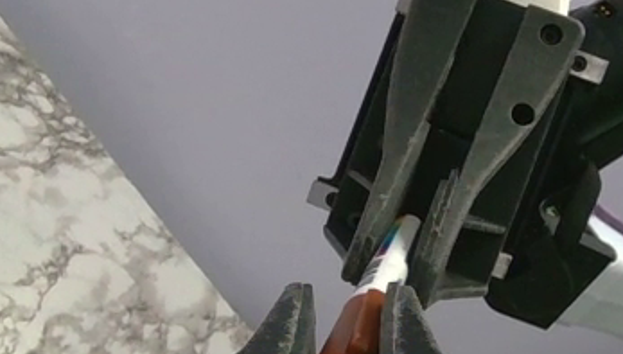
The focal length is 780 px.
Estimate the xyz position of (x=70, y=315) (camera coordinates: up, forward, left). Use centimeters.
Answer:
(-10.5, 60.6, 18.1)

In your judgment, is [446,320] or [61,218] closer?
[61,218]

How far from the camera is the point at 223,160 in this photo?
84.1cm

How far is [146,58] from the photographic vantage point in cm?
83.2

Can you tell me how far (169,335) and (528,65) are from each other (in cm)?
51.6

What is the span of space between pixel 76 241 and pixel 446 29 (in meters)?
0.49

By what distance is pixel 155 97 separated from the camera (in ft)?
2.75

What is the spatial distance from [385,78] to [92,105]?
2.057 feet

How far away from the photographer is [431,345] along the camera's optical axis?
0.348ft

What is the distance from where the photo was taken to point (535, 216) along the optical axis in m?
0.36

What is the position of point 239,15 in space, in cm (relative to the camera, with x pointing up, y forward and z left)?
(16.4, 80.7, 7.1)

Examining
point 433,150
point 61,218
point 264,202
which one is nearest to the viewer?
point 433,150

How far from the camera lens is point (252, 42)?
2.660 feet

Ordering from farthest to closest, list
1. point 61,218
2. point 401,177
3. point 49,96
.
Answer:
point 49,96
point 61,218
point 401,177

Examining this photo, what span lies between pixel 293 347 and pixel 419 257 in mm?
109

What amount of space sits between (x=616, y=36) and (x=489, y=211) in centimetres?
12.5

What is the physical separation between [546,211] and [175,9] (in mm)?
548

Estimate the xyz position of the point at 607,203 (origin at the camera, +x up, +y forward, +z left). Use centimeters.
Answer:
(-2.7, 76.5, -30.2)

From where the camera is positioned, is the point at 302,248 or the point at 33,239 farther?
the point at 302,248

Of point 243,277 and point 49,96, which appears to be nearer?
point 49,96

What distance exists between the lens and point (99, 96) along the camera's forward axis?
84.8cm

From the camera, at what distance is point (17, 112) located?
72.1cm

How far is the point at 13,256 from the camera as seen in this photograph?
0.59 metres
